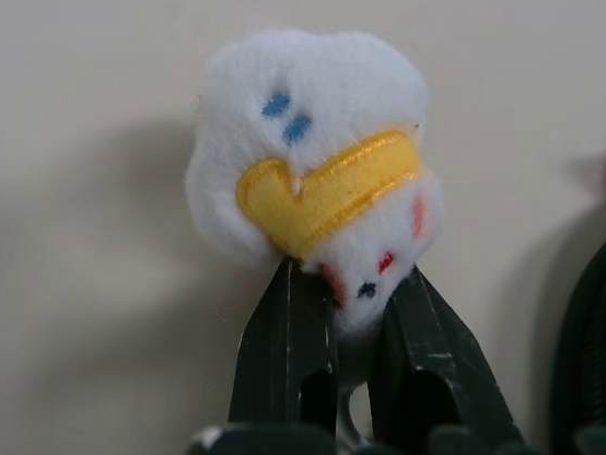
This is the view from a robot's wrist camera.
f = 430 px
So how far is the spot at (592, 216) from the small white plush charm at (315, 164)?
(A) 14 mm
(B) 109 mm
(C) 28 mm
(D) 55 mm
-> (B)
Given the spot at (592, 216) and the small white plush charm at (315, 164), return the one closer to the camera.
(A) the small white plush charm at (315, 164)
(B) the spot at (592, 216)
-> (A)
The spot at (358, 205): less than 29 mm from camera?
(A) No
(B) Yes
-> (A)
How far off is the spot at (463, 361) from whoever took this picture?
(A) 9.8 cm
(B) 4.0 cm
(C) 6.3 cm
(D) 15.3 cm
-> (C)
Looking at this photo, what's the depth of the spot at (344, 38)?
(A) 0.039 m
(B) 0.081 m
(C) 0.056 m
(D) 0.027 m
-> (B)
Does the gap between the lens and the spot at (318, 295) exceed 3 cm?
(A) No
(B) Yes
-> (B)
